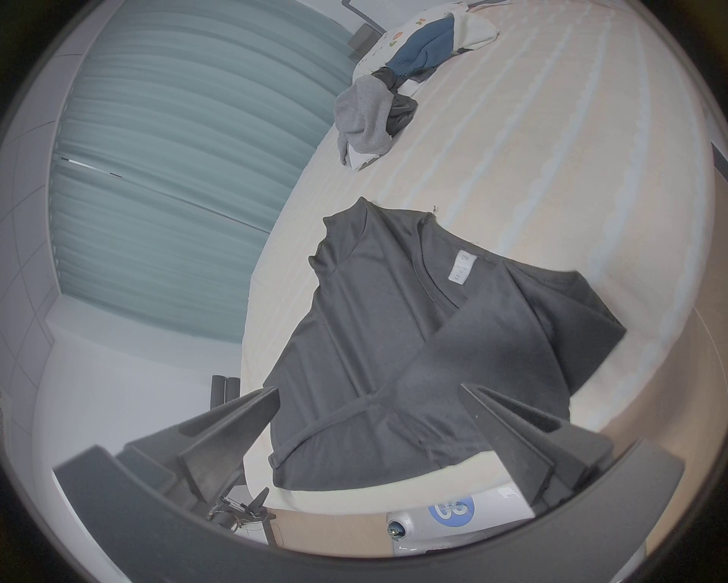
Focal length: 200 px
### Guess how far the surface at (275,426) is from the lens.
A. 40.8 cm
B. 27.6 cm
A

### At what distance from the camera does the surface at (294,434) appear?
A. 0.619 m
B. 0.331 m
B

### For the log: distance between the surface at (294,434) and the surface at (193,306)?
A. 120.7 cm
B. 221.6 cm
B

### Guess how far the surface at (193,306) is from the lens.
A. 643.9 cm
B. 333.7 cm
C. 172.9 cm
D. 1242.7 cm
C

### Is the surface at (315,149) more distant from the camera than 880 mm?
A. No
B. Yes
B

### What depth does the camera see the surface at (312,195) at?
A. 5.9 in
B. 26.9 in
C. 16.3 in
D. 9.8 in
B

